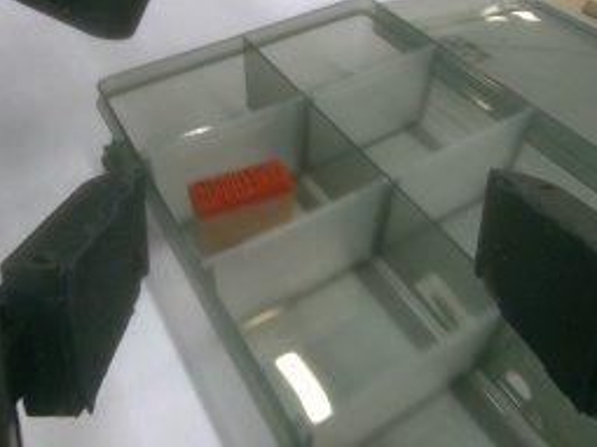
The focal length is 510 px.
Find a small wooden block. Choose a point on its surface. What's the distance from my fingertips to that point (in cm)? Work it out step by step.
Where the fingertips would meet: at (309, 196), depth ≈ 11.2 cm
Small wooden block: at (242, 200), depth ≈ 17.5 cm
Ahead = object depth - fingertip depth = 17.5 - 11.2 = 6.3 cm
Right of the fingertips ≈ -1.8 cm
Down from the fingertips ≈ 0.5 cm
Distance = sqrt(ahead^2 + right^2 + down^2) = sqrt(6.3^2 + (-1.8)^2 + 0.5^2) = 6.6 cm
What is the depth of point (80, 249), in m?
0.070
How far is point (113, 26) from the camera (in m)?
0.141
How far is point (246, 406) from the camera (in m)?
0.153
